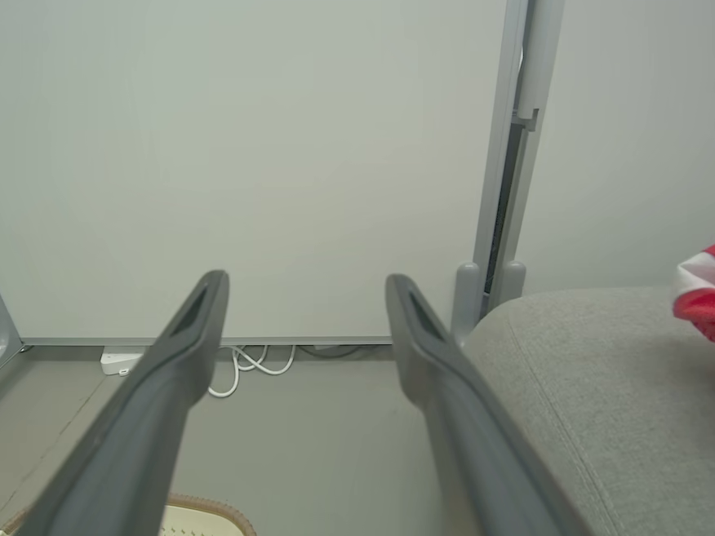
closer: pixel x=99, y=376 or pixel x=206, y=62 ... pixel x=206, y=62
sensor-to-pixel x=597, y=341 distance ... 36 cm
pixel x=233, y=408 depth (from camera) ... 73 cm
